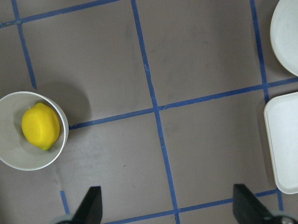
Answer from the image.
How far ahead of your fingertips is the bowl near [13, 158], counting only the way the gripper faces?
Answer:
Around 10.3 inches forward.
gripper to the bowl near [13, 158]: go left or go right?
Answer:
It's left for the bowl near [13, 158].
